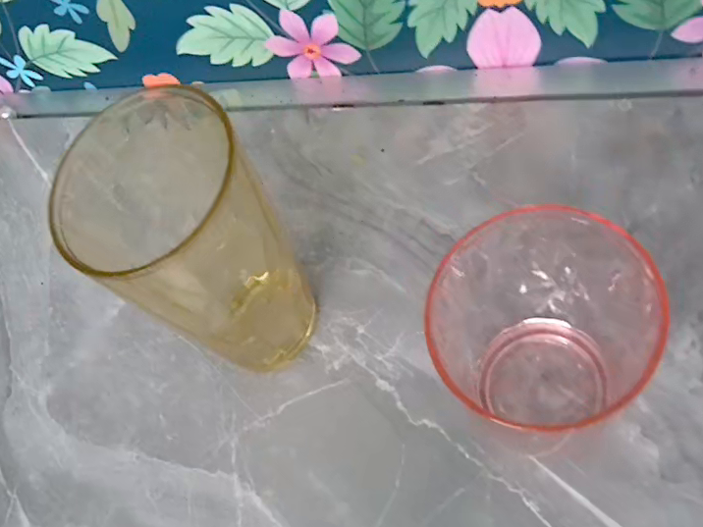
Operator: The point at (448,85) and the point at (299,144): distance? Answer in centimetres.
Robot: 10 cm
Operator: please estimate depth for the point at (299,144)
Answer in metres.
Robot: 0.43 m
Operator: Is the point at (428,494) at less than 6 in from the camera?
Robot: No
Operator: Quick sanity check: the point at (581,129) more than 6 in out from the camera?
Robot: Yes
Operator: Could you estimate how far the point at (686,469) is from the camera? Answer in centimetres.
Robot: 29 cm
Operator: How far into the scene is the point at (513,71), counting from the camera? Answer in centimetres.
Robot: 43 cm
